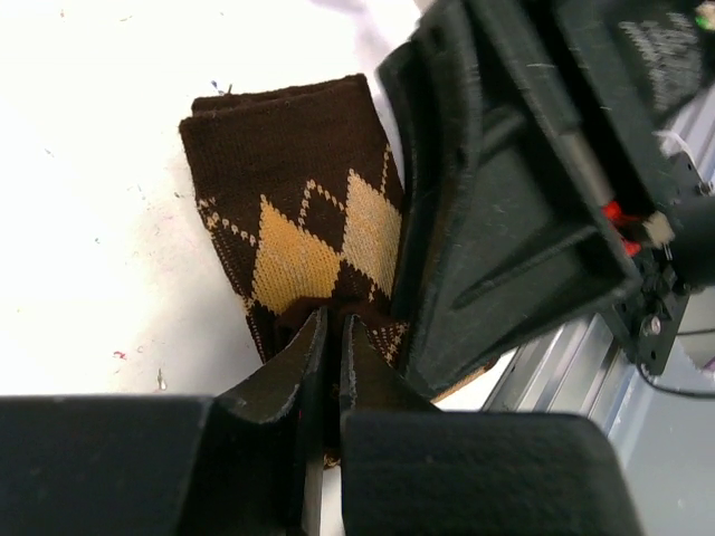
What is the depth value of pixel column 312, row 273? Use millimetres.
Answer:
154 mm
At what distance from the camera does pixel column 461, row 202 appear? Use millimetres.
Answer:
130 mm
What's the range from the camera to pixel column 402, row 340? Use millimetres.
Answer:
151 mm
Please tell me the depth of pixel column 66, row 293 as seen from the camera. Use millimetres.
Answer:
130 mm
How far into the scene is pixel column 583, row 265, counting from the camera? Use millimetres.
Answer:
142 mm
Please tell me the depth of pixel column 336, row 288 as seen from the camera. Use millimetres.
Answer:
157 mm
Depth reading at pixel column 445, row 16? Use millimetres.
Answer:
114 mm
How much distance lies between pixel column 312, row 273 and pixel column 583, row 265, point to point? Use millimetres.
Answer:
91 mm
